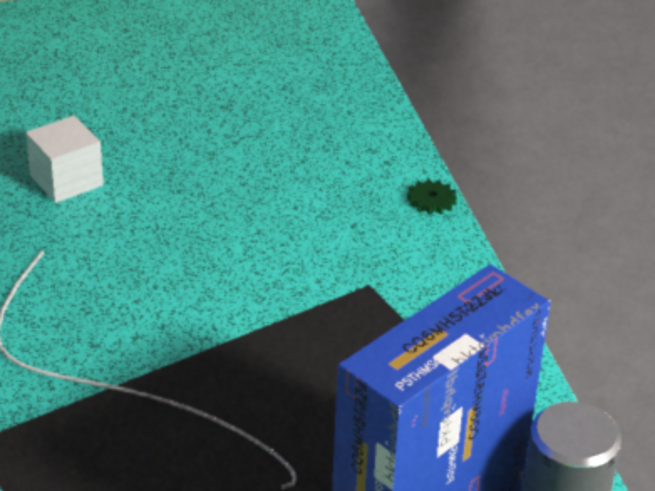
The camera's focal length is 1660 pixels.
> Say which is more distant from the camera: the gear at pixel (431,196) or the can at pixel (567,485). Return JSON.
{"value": "gear"}
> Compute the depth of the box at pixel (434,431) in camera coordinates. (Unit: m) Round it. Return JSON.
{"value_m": 1.1}
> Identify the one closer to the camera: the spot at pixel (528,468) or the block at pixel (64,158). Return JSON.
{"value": "spot at pixel (528,468)"}
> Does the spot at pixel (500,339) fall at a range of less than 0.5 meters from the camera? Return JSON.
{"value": false}
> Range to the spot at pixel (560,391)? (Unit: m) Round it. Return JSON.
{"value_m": 1.4}
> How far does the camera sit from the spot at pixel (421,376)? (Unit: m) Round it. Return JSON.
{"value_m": 1.1}
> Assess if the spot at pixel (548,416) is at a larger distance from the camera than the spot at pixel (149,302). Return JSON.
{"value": false}
